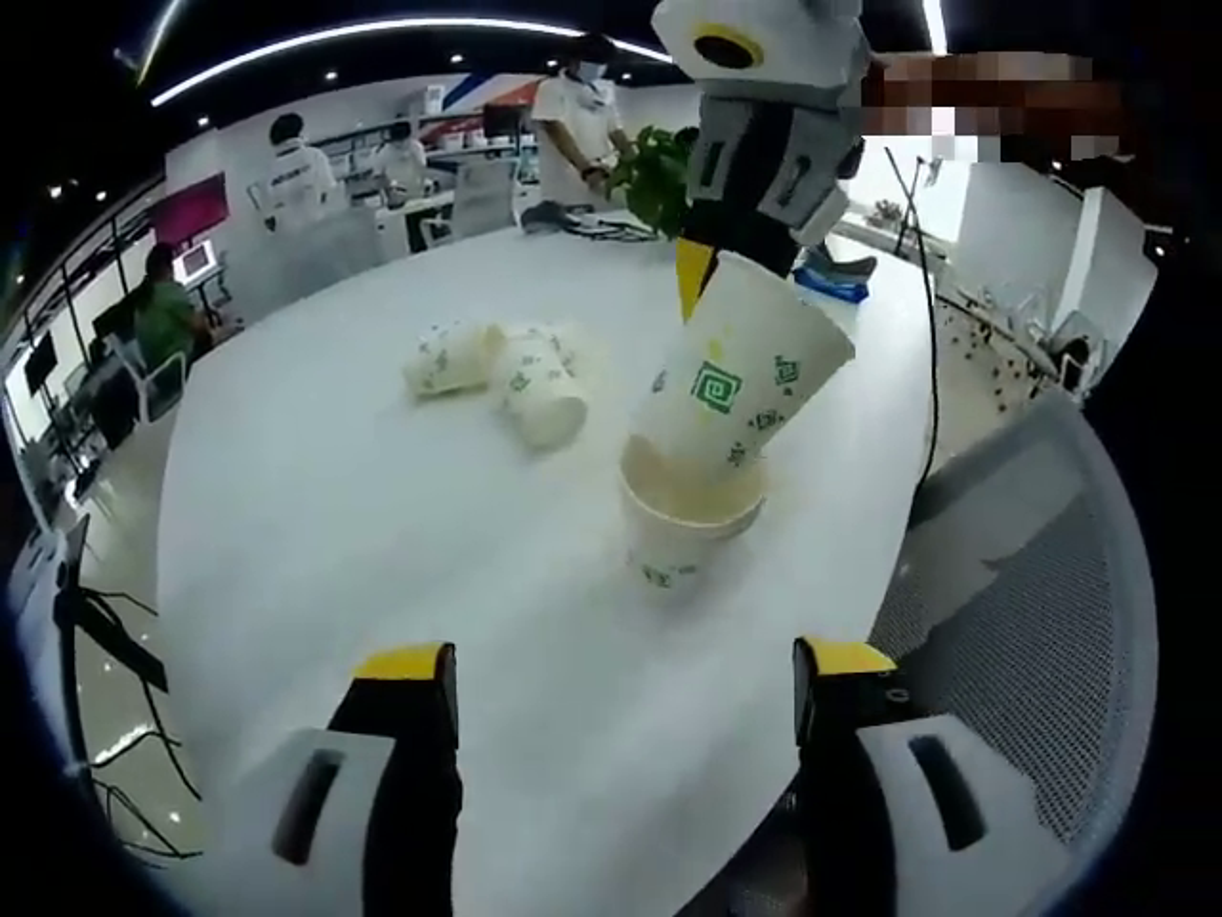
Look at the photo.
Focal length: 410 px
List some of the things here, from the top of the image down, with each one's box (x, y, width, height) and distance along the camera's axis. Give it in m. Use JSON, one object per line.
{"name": "green potted plant", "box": [609, 126, 88, 113], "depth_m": 0.692}
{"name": "white office chair", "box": [420, 157, 97, 91], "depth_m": 1.927}
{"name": "blue object", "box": [792, 267, 77, 37], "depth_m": 0.742}

